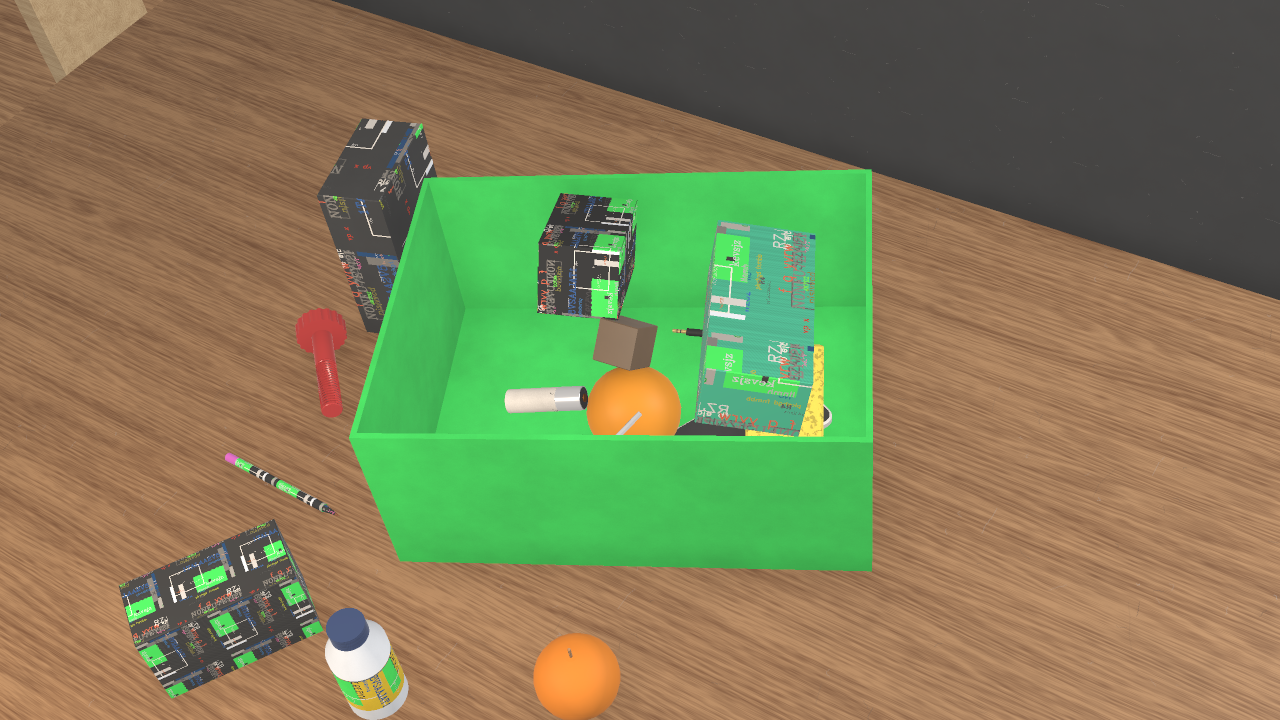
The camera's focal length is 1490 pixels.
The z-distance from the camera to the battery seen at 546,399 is 1.3 metres.
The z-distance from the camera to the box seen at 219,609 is 1.2 metres.
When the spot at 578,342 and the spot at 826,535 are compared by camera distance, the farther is the spot at 578,342.
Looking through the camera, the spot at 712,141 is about 1.6 metres away.
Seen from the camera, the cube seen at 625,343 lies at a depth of 1.3 metres.
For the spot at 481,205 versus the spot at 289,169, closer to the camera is the spot at 481,205.
